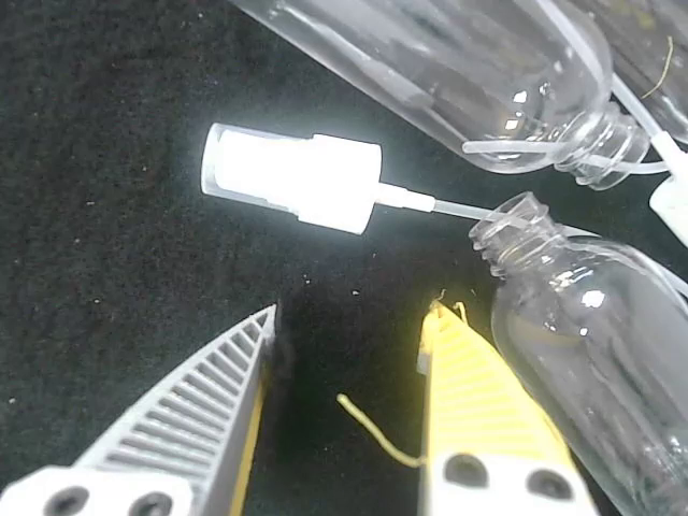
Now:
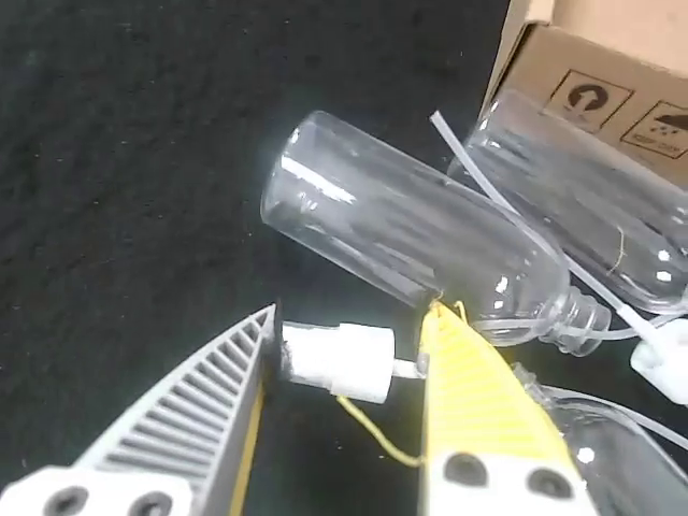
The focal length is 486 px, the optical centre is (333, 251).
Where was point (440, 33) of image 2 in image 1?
out of view
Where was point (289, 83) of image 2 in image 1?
out of view
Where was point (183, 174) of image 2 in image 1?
out of view
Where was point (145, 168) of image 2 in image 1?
out of view
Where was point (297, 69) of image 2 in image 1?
out of view
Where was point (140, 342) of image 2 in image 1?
[65, 150]
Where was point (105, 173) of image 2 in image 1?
out of view
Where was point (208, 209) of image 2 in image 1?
out of view
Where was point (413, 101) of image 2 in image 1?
out of view
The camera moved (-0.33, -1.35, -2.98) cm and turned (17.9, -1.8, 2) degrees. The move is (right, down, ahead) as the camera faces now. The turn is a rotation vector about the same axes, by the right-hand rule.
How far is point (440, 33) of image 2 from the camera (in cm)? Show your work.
Match in image 1: out of view, so can't triangulate
Depth by eye ≈ 23.0 cm
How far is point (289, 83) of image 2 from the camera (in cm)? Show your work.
Match in image 1: out of view, so can't triangulate
Depth by eye ≈ 21.4 cm
